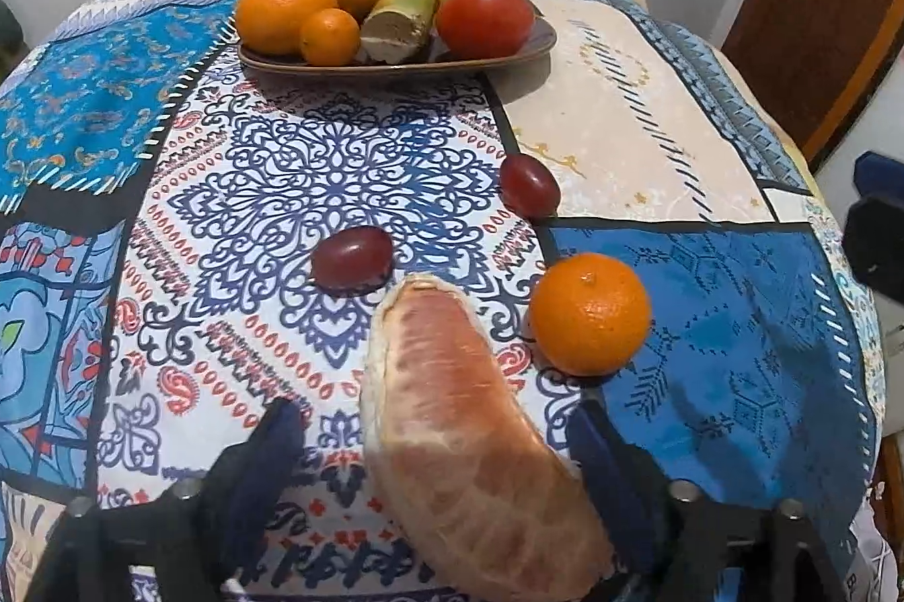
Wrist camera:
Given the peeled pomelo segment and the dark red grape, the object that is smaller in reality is the dark red grape.
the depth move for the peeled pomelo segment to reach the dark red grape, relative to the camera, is farther
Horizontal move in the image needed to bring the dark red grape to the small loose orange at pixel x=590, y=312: right.
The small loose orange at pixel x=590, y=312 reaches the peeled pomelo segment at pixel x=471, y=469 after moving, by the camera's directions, 3.3 centimetres left, 3.5 centimetres down and 1.8 centimetres back.
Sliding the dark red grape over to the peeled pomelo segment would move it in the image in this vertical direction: down.
